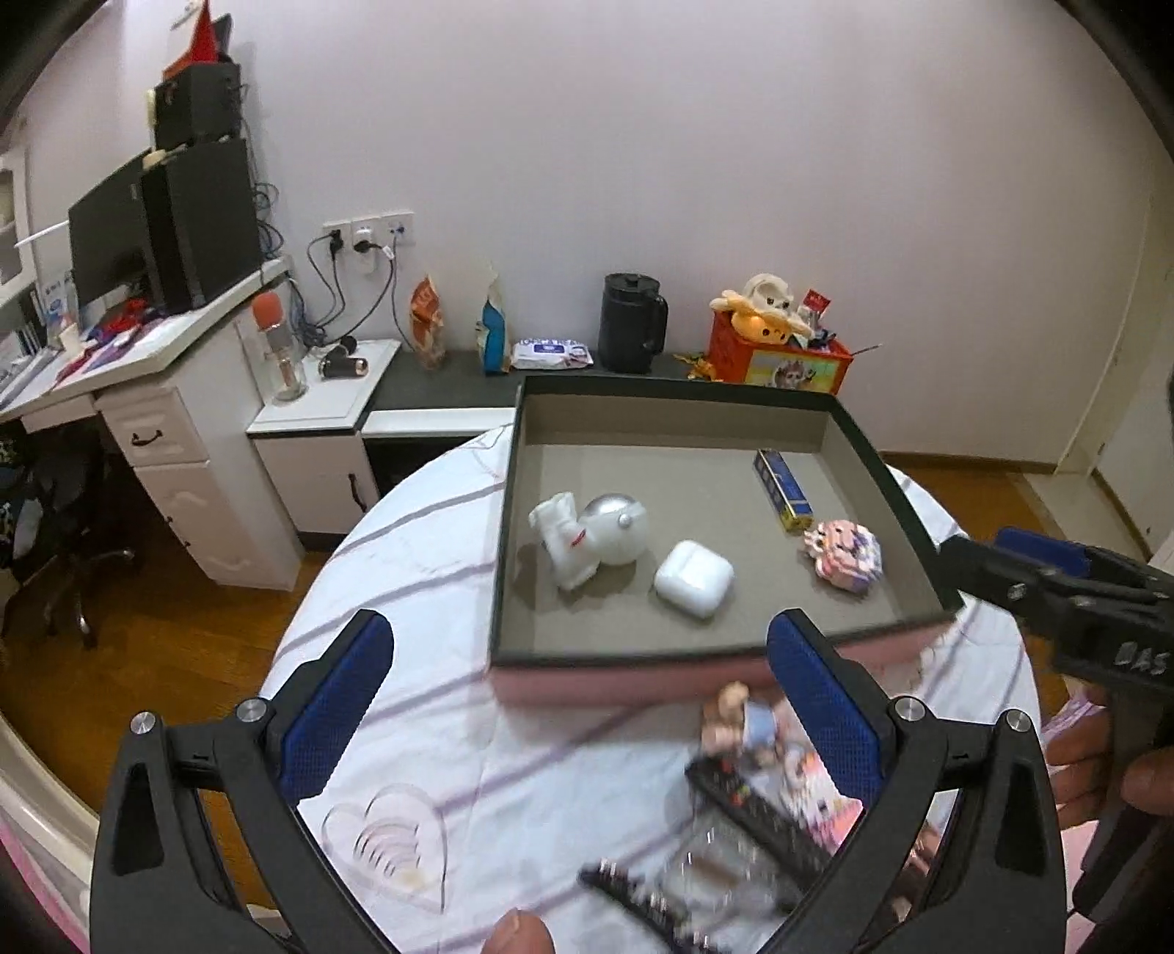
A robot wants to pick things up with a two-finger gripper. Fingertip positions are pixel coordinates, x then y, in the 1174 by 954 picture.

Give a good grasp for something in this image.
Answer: [[580, 506], [602, 589]]

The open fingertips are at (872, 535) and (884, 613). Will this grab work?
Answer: No

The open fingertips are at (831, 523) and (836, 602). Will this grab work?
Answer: Yes

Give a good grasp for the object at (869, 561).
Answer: [[832, 519], [846, 612]]

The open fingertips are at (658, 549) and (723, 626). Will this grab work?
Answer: No

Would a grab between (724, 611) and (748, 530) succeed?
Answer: No

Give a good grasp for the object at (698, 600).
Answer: [[679, 637], [722, 553]]

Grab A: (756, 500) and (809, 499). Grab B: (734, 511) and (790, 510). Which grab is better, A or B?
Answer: A

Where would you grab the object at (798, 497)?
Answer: [[747, 487], [808, 491]]

